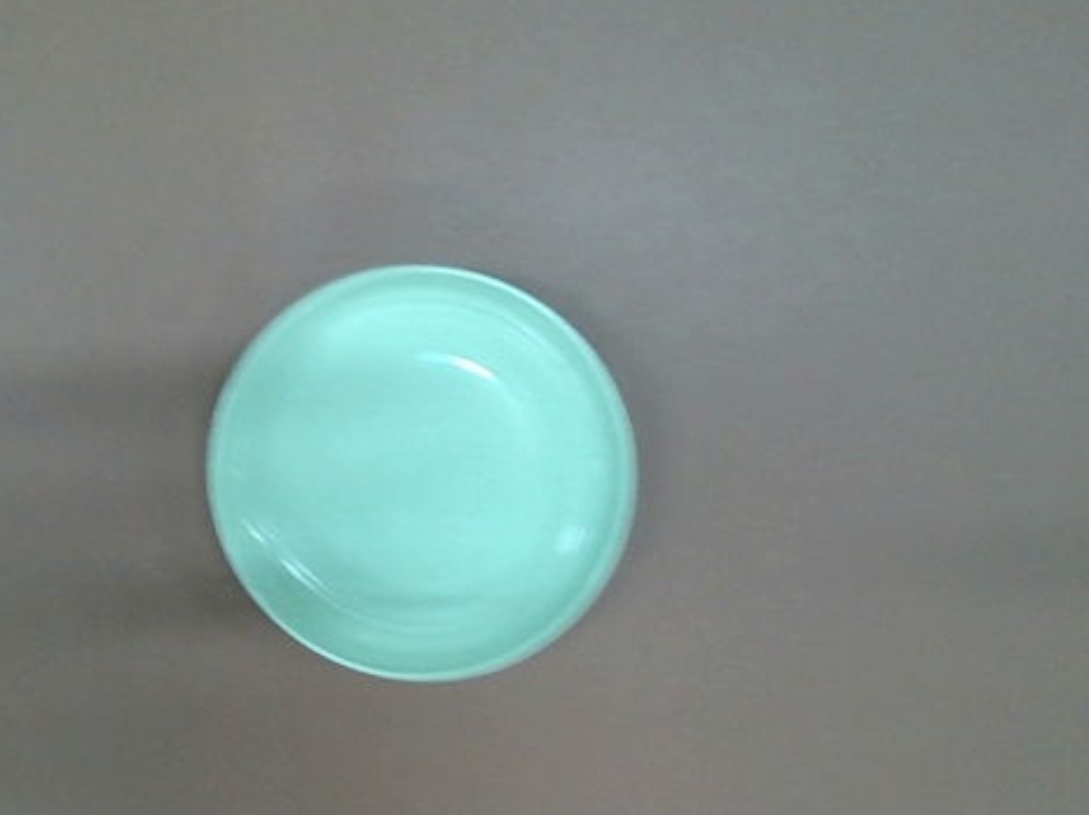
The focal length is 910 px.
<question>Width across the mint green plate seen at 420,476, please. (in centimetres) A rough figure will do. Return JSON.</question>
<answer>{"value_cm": 20}</answer>
